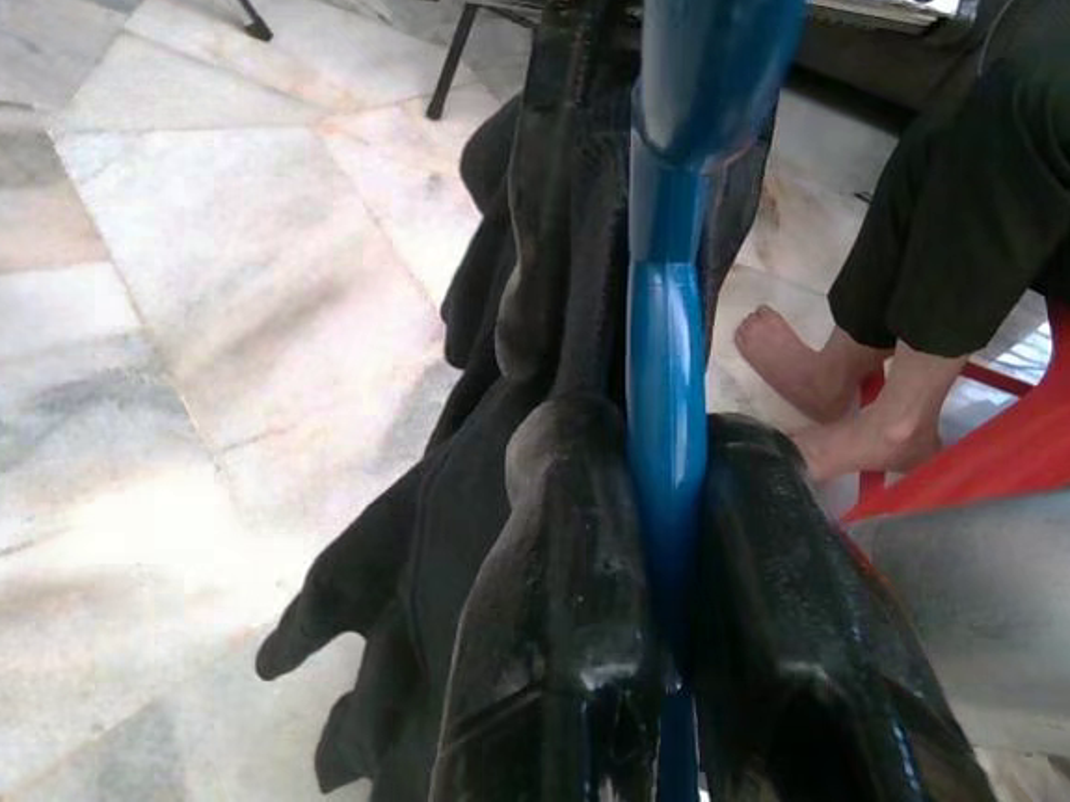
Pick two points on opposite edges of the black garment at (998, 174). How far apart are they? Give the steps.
True span ~ 24.0 cm
Edges: (998, 66), (998, 326)
Span in the image = 326 - 66 = 260 px
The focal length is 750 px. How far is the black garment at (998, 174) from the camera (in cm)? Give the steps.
Depth = focal length * true span / span in the image = 750 * 24.0 / 260 = 69.2 cm
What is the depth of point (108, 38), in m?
1.103
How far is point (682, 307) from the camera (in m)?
0.076
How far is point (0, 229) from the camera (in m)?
0.894
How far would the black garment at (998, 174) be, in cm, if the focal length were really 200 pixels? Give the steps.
Depth = focal length * true span / span in the image = 200 * 24.0 / 260 = 18.5 cm
